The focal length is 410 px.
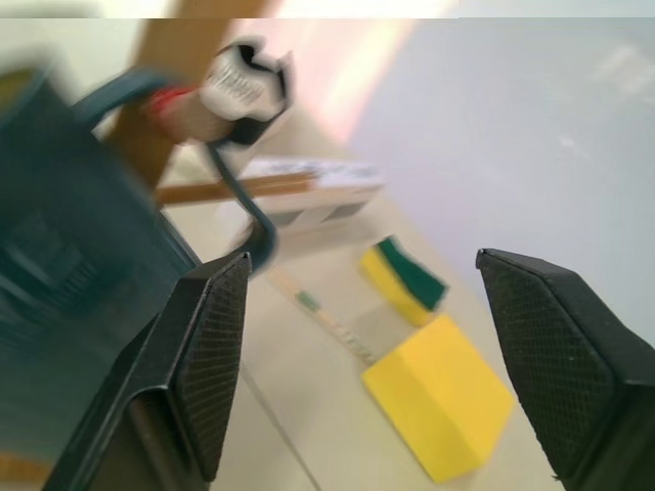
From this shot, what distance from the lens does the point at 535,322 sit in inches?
2.98

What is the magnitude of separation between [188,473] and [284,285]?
1.024 ft

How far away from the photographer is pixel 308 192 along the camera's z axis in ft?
1.22

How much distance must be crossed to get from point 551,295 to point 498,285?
0.02 m

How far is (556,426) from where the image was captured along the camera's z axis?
7.0 cm

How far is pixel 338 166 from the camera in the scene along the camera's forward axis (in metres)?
0.43

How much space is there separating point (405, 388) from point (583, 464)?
26.2 cm

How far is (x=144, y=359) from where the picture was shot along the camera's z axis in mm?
61

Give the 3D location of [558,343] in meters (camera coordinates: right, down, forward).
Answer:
(0.040, 0.017, 0.068)

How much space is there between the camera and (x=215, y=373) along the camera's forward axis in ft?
0.24

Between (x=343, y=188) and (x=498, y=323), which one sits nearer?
(x=498, y=323)

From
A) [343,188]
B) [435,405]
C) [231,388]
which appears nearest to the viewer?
[231,388]

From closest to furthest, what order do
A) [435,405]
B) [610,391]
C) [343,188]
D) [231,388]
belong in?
[610,391] < [231,388] < [435,405] < [343,188]

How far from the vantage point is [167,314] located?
0.07 m

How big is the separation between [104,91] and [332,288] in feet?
1.09

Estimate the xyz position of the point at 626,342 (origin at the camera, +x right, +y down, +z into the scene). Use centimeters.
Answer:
(4.7, 1.5, 6.2)

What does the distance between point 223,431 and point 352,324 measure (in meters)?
0.32

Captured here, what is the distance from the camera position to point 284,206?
14.52 inches

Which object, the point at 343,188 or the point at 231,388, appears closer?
the point at 231,388

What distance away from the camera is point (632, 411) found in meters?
0.06

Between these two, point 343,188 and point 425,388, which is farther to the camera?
point 343,188

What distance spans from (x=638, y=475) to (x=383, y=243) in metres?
0.41

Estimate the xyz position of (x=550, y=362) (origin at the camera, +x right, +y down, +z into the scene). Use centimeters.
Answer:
(4.0, 2.1, 7.1)
